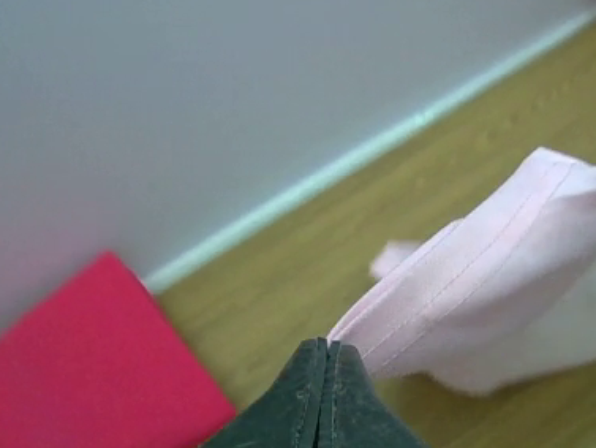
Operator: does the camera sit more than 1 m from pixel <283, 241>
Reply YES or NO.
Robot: NO
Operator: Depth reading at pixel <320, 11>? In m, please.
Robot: about 0.597 m
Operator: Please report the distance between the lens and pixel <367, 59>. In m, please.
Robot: about 0.663 m
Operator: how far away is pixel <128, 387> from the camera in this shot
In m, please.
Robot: about 0.558 m
